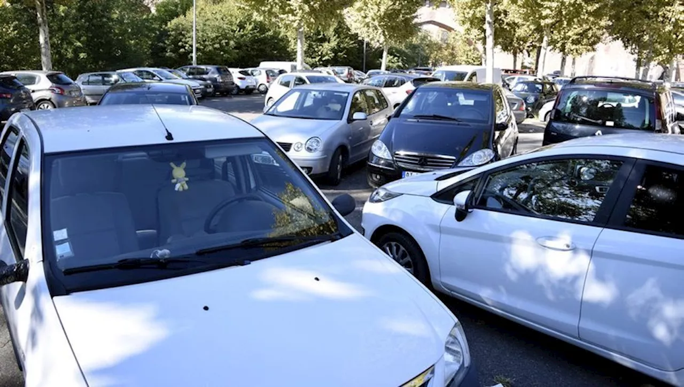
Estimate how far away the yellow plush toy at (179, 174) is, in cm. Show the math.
Opposite edges: (179, 164), (181, 191)
Real size ≈ 15.1 cm
Apparent size = √((181 - 179)² + (191 - 164)²) = 27 px
Focal length ≈ 530 px
Distance = focal length × real size / apparent size = 530 × 15.1 / 27 = 296.4 cm
